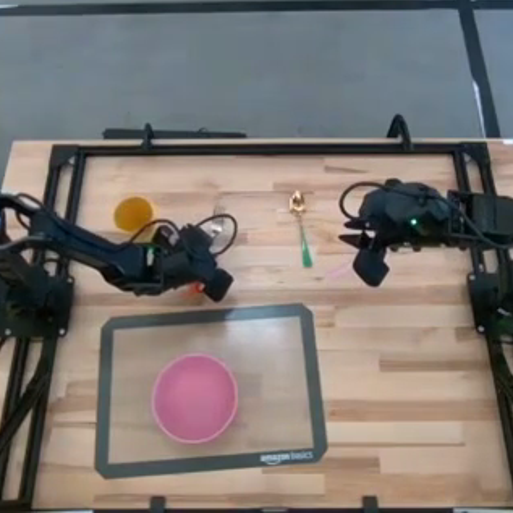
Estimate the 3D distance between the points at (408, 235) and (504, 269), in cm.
24.4
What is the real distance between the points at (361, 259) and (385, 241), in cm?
5.9
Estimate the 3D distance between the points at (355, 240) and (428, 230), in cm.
15.3
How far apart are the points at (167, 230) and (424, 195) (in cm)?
48.5
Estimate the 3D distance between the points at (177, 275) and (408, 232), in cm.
37.4
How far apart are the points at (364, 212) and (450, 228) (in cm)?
13.2
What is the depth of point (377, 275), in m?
0.825
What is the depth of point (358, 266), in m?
0.815
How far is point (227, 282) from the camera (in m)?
0.934
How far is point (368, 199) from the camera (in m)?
0.819
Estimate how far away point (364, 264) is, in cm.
81.0
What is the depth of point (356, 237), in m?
0.879
